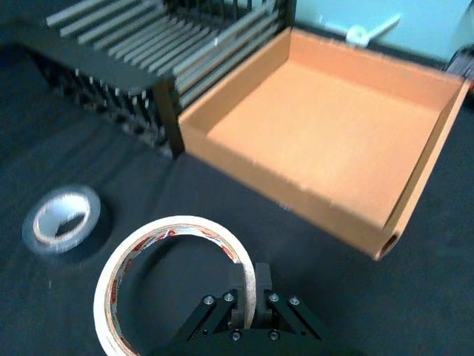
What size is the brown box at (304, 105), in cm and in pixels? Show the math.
Actual size ≈ 20.3 cm
Endpoints: (237, 68), (428, 175)
Apparent size = sqrt((428 - 237)^2 + (175 - 68)^2) = 219 px
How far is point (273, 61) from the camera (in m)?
0.352
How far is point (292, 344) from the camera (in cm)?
11.3
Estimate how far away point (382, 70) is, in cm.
31.5
